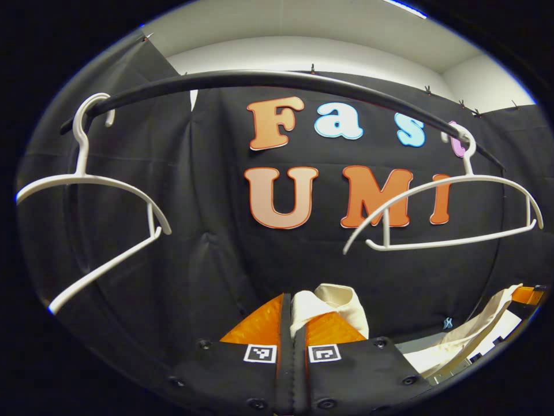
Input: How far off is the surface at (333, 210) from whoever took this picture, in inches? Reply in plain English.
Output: I'd estimate 29.9 inches.
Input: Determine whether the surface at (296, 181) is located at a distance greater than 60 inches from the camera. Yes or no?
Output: No.
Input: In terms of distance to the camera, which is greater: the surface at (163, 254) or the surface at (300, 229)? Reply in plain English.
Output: The surface at (300, 229), by depth.
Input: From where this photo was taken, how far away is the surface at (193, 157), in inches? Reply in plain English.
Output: It's 30.5 inches away.
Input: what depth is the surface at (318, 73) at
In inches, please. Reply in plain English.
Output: About 30.5 inches from the camera.
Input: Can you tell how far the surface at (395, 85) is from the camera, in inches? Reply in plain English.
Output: It's roughly 25.9 inches from the lens.
